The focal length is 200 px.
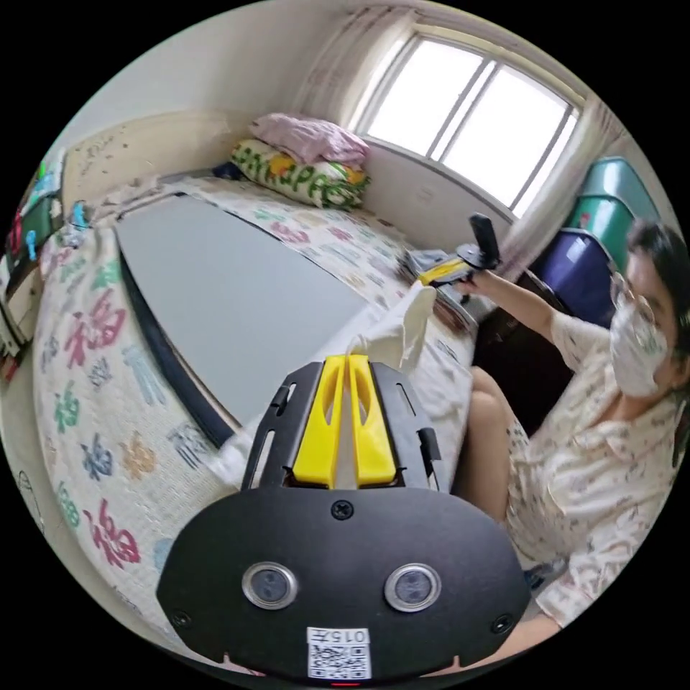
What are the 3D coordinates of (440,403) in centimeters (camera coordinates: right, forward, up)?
(25.4, 51.7, -14.4)

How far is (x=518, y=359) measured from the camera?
848 millimetres

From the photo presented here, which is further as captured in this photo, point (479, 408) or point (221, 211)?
point (221, 211)

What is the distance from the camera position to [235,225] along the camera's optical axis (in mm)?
659

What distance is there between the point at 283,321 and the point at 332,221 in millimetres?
941

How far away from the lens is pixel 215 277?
0.47 meters

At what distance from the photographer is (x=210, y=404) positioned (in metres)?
0.31

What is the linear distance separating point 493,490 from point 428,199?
185.5cm

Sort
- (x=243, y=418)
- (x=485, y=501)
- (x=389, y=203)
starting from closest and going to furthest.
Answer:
(x=243, y=418) < (x=485, y=501) < (x=389, y=203)

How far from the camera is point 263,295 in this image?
49.5cm

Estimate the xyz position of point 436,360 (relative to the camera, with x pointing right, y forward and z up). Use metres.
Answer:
(0.283, 0.616, -0.029)

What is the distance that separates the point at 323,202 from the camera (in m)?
1.19

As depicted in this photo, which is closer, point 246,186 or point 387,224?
point 246,186

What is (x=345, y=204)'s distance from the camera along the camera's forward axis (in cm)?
136.2

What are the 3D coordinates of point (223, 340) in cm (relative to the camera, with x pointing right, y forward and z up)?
(-26.8, 38.6, 2.4)

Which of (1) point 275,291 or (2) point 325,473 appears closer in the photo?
(2) point 325,473

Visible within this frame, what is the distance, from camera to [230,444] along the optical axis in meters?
0.29

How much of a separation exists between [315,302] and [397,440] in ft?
1.70

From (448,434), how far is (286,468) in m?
0.53

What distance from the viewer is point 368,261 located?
89.5 cm

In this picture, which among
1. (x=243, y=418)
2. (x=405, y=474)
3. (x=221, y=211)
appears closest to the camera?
(x=405, y=474)

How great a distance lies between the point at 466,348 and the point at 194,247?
113.1cm

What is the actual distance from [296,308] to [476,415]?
622 mm
